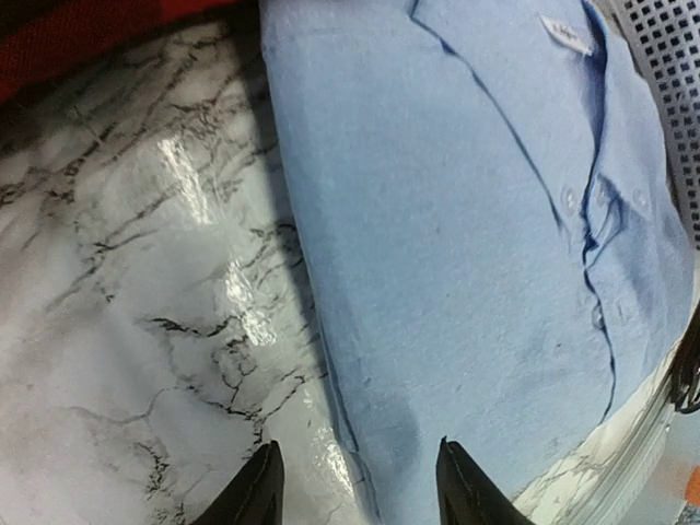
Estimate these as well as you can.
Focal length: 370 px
Identify the one closer to the camera: the surface at column 115, row 286 or the light blue shirt @ column 471, row 220.
Answer: It's the surface at column 115, row 286.
Please report the distance between the lens and the surface at column 348, row 263. Measure in inches.
Answer: Its depth is about 3.7 in.
How far away does the surface at column 455, row 35 sit from the point where this was shot (inches)?
Answer: Its depth is about 4.2 in.
How distant is the surface at column 56, row 265 from the light blue shirt @ column 471, row 220 (inches)?
Answer: Around 5.0 in.
Along the viewing direction, how far away is the surface at column 165, row 452 (inches)?
Answer: That's 3.8 in.
what is distance of the surface at column 56, row 265 to the camera
Measure in inches.
Answer: It's 3.2 in away.
